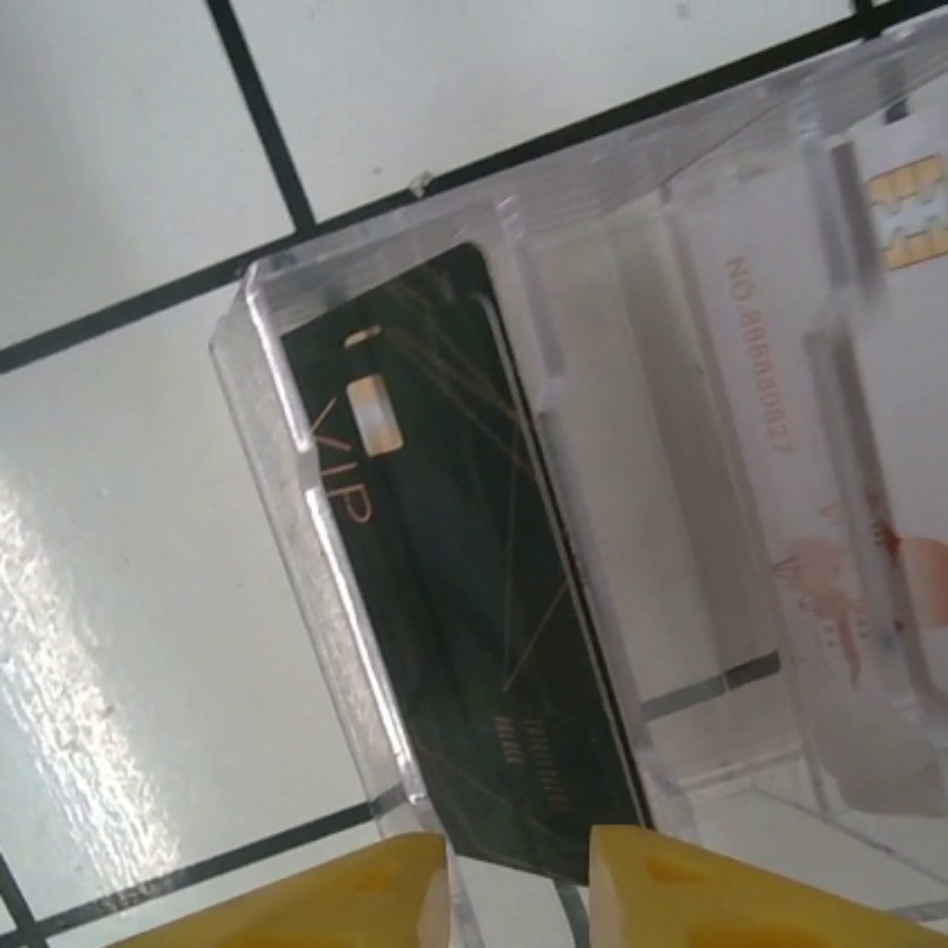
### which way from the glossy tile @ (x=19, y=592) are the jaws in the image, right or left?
right

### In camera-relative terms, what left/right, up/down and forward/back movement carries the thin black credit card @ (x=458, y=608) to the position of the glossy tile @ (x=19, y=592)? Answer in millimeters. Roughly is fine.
left by 81, up by 0, forward by 32

